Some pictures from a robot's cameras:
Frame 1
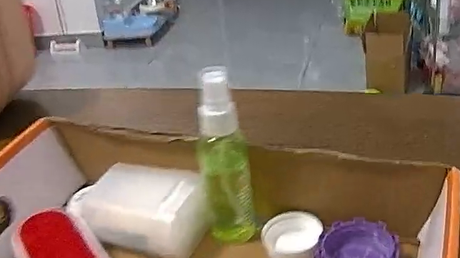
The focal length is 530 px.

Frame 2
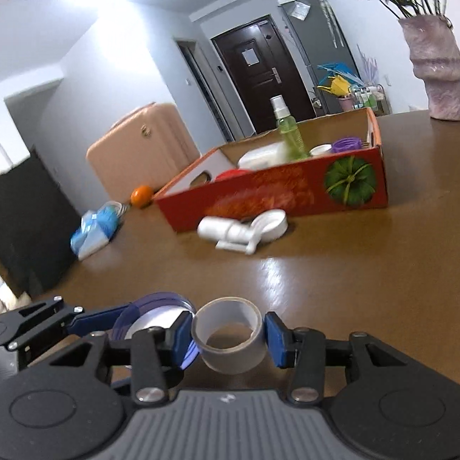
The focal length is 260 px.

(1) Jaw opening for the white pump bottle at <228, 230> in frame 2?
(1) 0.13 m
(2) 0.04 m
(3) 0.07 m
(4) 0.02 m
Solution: (2)
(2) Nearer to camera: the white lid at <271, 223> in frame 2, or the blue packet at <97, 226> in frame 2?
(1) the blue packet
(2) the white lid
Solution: (2)
